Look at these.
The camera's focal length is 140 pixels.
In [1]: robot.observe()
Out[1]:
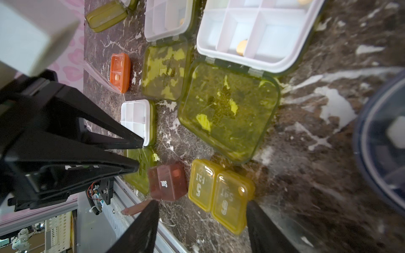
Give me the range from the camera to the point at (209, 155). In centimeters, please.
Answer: approximately 15.6 centimetres
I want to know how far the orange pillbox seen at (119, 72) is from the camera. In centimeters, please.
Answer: approximately 27.0 centimetres
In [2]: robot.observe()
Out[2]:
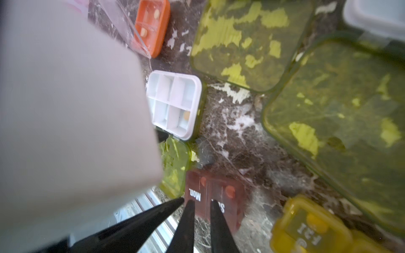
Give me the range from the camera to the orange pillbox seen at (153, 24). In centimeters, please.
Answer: approximately 18.9 centimetres
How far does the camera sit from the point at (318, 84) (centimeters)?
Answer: approximately 9.7 centimetres
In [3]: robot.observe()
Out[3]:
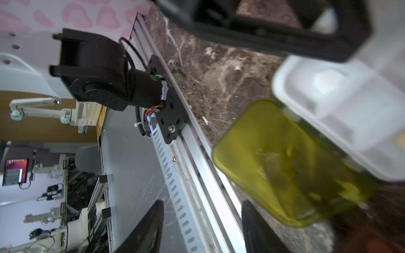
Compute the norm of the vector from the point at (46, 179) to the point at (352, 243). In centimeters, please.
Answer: approximately 339.6 centimetres
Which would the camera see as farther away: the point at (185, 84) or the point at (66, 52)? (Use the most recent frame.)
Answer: the point at (185, 84)
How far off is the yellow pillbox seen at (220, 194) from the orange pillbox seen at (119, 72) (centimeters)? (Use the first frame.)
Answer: approximately 27.3 centimetres
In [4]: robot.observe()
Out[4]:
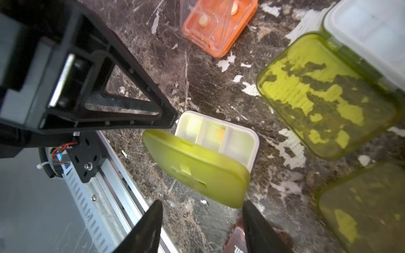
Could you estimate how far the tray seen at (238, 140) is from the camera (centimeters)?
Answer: approximately 14.6 centimetres
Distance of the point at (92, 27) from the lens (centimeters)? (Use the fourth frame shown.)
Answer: approximately 6.9 centimetres
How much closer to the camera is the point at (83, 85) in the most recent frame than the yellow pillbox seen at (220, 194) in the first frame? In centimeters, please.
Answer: 3.9 centimetres
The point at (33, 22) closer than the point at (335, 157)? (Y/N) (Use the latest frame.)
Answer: Y
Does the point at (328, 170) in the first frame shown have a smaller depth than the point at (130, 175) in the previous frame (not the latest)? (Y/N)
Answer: Y
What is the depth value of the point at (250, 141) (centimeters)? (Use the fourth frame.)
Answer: approximately 14.2 centimetres
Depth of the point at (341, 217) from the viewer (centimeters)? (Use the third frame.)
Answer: approximately 10.6 centimetres
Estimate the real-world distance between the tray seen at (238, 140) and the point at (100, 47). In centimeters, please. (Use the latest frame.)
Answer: approximately 12.7 centimetres
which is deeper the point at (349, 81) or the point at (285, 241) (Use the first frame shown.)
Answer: the point at (349, 81)
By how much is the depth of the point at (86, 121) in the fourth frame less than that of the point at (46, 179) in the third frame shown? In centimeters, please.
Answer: 214.6 centimetres
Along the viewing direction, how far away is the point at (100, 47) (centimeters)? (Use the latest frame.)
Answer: approximately 7.3 centimetres
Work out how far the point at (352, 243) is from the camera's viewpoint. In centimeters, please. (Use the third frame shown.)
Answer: approximately 10.2 centimetres
